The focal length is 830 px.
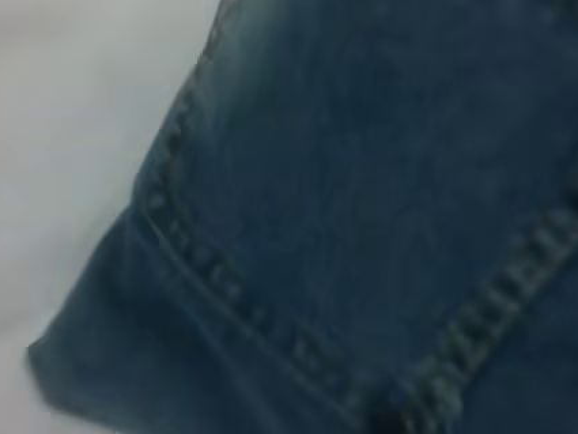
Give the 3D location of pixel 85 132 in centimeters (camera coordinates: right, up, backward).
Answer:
(-7.4, 3.0, -30.0)

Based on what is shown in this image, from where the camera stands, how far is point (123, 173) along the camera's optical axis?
11.50 inches

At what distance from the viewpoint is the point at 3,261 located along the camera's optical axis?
311mm

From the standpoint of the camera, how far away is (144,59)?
11.33 inches

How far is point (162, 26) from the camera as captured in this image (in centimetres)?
28.5

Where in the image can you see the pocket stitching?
(535, 265)

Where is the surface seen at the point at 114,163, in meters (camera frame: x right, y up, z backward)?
(-0.062, 0.019, -0.294)

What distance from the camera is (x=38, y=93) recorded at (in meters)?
0.307

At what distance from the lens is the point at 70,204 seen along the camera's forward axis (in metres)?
0.302

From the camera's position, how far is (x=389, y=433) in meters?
0.115

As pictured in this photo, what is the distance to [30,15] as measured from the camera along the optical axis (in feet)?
1.015
